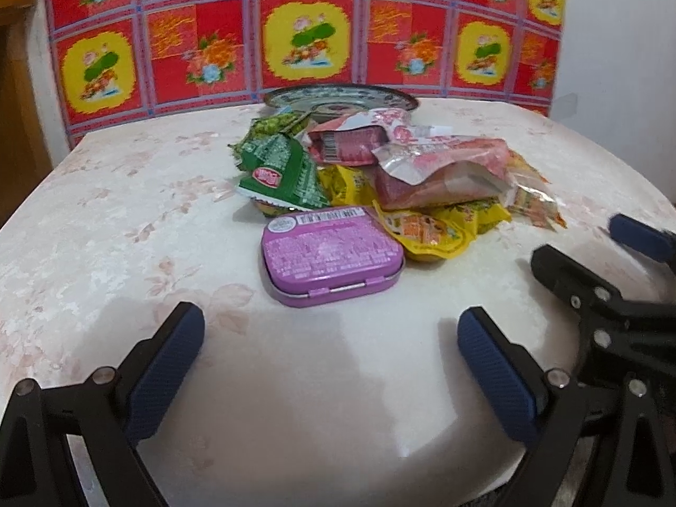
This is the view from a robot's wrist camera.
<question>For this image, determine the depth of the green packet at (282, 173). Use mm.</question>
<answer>Estimated at 161 mm.</answer>
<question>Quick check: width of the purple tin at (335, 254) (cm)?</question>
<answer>Looks like 5.4 cm.</answer>
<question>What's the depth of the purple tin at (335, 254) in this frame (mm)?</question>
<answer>Roughly 128 mm from the viewpoint.</answer>
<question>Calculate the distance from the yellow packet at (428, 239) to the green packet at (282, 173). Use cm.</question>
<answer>The distance is about 7.8 cm.</answer>
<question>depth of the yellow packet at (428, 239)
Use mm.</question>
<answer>The camera is 136 mm from the yellow packet at (428, 239).</answer>
